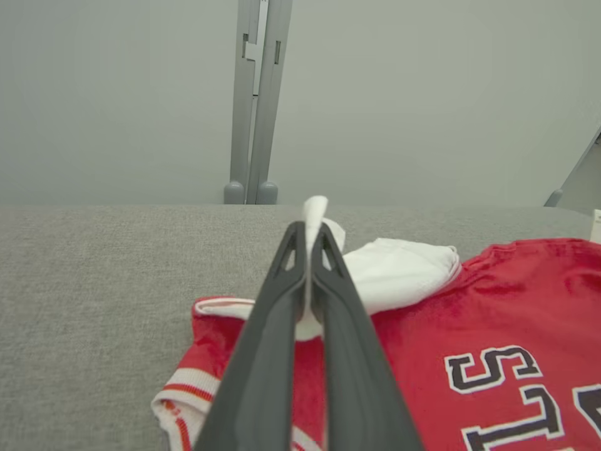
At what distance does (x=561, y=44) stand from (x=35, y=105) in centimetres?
102.8

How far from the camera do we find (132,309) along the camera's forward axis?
18.1cm

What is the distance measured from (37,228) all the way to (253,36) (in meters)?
0.415

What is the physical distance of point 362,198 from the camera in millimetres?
721

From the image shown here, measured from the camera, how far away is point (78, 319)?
0.168 metres

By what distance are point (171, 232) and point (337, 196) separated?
494 millimetres

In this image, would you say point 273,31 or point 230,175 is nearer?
point 273,31

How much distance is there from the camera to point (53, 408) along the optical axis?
0.131 metres

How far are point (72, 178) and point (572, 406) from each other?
677 mm

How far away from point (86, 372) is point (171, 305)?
2.12 inches

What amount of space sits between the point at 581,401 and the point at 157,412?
0.216m

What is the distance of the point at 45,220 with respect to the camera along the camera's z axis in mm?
241

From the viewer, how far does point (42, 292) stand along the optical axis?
17.8 cm

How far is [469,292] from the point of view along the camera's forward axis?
229 millimetres

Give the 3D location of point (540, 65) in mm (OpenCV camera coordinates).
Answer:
(536, -357, 658)

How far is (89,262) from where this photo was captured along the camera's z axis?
8.10 inches

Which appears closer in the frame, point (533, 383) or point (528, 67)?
point (533, 383)

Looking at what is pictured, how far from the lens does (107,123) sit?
0.488 m

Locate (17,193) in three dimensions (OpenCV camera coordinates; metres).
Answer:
(-0.493, -0.055, 0.507)

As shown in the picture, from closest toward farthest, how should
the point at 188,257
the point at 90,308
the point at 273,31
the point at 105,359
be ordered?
1. the point at 105,359
2. the point at 90,308
3. the point at 188,257
4. the point at 273,31

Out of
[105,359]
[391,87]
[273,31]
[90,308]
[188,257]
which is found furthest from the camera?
[391,87]

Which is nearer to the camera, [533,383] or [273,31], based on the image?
[533,383]

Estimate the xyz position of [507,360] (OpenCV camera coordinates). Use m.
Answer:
(0.122, 0.079, 0.180)
